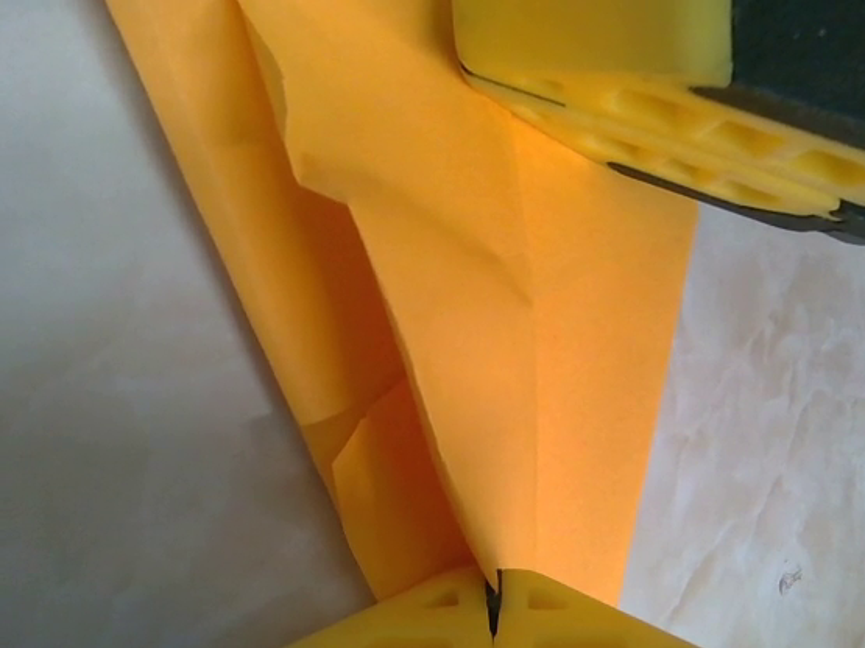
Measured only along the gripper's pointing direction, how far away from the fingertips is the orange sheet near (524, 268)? About 29 millimetres along the axis.
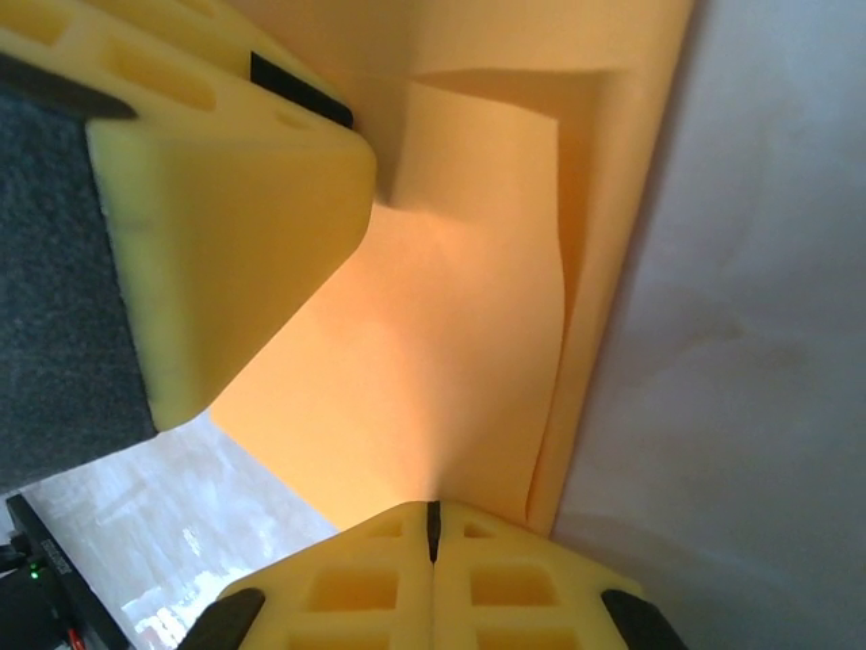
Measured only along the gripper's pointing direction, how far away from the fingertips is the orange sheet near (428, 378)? About 7 millimetres along the axis.
